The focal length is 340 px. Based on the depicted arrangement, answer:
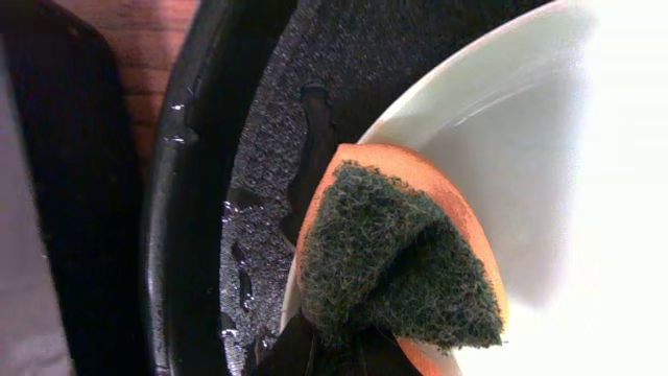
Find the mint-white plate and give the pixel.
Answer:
[543, 157]

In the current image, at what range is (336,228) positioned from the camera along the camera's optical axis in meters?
0.075

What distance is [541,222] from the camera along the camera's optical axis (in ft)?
0.299

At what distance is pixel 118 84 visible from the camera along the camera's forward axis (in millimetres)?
111

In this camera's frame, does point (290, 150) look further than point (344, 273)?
Yes

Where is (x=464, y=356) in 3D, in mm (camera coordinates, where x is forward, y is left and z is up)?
(98, -37, -49)

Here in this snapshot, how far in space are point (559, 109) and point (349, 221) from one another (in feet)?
0.205

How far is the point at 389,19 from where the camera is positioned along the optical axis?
93 millimetres

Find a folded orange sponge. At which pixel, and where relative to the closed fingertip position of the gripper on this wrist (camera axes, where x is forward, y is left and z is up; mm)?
(402, 260), offset (-15, -16, 17)

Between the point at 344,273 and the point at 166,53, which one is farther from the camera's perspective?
the point at 166,53

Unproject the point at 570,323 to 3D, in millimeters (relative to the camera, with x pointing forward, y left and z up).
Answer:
(94, -65, -38)

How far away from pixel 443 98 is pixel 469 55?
0.038ft

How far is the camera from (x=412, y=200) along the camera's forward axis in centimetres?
7.5

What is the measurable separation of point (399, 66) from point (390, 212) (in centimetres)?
4.3

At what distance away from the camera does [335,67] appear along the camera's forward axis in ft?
0.311

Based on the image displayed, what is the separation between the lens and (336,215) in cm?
7.5

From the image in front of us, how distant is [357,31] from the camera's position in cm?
9.3

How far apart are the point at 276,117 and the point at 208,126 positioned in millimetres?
19

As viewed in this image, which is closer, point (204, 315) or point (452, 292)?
point (452, 292)
